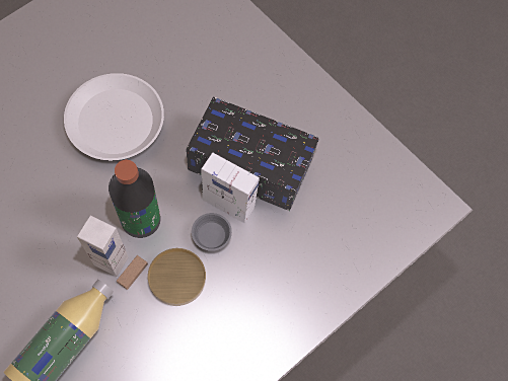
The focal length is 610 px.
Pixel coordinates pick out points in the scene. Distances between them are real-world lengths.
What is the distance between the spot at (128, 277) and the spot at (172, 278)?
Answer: Approx. 7 cm.
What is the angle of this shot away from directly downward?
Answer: Approx. 25 deg.
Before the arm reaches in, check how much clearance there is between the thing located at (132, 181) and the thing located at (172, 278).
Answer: Approx. 4 cm.
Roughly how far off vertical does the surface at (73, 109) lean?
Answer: Approx. 45 deg.
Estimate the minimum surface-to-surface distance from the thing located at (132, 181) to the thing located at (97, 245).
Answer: Approx. 3 cm.
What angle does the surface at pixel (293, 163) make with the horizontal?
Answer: Approx. 0 deg.
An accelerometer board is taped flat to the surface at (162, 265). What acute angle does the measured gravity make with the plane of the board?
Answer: Approx. 90 deg.
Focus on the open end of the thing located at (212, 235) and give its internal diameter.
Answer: Approx. 6 cm.
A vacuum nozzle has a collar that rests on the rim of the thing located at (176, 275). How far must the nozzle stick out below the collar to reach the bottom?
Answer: Approx. 1 cm.
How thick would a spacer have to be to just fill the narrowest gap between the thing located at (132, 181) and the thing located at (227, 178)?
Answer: Approx. 7 cm.
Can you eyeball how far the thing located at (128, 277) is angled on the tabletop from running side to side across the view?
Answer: Approx. 55 deg.
